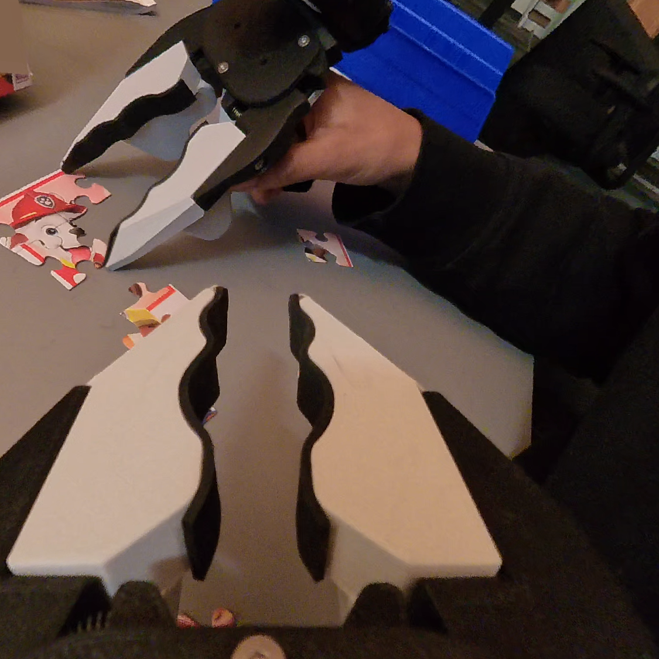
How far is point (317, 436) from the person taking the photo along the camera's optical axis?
0.335 feet

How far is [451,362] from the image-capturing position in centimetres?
35.0

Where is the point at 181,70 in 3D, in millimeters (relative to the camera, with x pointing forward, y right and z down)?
(248, -81, -138)

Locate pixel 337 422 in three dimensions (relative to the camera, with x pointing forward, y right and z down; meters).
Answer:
(0.088, 0.001, 0.018)

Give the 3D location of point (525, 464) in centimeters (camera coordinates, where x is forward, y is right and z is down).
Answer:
(32.0, 12.2, 8.8)

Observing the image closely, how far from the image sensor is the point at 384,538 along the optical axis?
6.8 centimetres

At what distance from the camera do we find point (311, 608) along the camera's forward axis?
0.199 meters

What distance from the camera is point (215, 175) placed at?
0.754 ft

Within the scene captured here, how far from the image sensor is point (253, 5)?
0.239 metres

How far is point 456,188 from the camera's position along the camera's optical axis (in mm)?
323

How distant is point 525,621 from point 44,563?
62 mm

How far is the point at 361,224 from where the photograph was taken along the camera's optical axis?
1.117 ft

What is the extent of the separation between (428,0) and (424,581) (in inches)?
25.80

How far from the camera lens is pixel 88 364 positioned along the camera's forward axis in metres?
0.211
